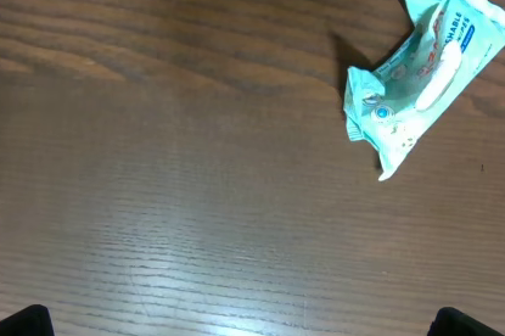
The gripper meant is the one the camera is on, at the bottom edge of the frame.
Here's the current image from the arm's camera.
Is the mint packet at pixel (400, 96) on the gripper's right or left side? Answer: Right, that's it.
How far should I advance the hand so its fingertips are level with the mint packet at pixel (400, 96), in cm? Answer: About 16.9 cm, forward only.
